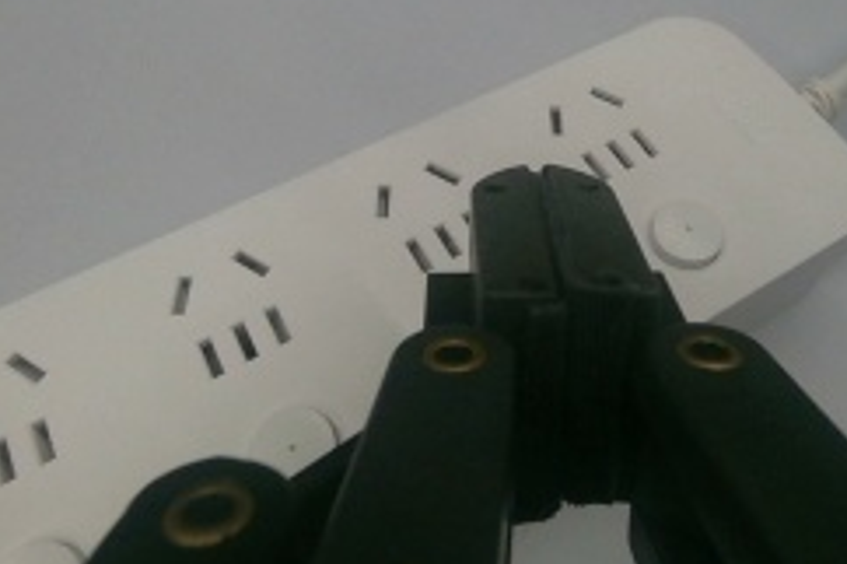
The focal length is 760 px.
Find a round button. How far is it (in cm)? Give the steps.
Position in the image: (684, 225)
Edges: (652, 234), (722, 234)
Apparent span = 722 − 652 = 70 px
Real span ≈ 1.4 cm
Depth = focal length × real span ÷ apparent span = 760 × 1.4 ÷ 70 = 15.2 cm
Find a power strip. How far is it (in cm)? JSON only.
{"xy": [201, 352], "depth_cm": 13.4}
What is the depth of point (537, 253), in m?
0.08
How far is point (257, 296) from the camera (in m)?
0.14
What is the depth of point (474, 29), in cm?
22.1
